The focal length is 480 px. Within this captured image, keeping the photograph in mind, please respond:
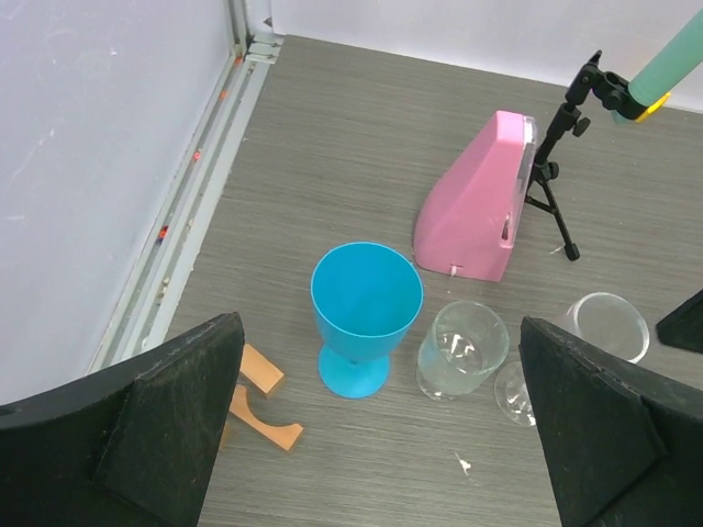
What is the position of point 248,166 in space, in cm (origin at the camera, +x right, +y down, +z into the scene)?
(-13.1, -12.6, 62.7)

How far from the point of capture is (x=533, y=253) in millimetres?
581

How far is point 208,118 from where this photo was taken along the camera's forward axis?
2.320 feet

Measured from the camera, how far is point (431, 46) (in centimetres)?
75.8

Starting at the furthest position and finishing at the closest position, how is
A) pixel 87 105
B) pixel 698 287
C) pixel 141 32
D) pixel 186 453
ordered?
pixel 698 287 → pixel 141 32 → pixel 87 105 → pixel 186 453

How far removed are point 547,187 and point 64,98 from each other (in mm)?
507

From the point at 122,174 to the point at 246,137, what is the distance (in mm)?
173

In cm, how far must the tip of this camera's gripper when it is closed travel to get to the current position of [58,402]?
8.8

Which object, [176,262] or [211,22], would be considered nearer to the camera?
[176,262]

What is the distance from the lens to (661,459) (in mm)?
69

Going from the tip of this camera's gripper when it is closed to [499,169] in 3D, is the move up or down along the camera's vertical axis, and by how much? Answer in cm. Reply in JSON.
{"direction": "up", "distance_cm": 10.5}

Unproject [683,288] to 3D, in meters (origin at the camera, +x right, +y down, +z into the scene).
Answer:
(0.422, 0.031, 0.566)

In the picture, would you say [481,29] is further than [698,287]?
Yes

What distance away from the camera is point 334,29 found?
0.762 m

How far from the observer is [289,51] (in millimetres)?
752

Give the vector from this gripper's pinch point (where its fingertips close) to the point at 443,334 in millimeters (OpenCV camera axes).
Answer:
(79, 49, 297)

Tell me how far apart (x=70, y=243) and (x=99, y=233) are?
49mm

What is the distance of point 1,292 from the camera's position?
0.390m

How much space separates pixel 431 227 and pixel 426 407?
19.1 cm

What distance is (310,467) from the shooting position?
44.6 cm

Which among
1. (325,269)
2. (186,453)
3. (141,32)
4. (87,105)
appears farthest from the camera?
(141,32)

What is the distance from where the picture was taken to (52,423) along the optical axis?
6.9 cm

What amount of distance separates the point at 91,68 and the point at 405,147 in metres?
0.377

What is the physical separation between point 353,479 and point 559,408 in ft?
1.227

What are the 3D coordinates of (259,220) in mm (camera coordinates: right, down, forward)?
(-109, -52, 585)

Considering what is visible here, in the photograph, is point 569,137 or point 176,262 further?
point 569,137

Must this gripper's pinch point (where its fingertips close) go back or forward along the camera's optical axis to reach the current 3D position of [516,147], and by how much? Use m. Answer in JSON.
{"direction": "forward", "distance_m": 0.258}
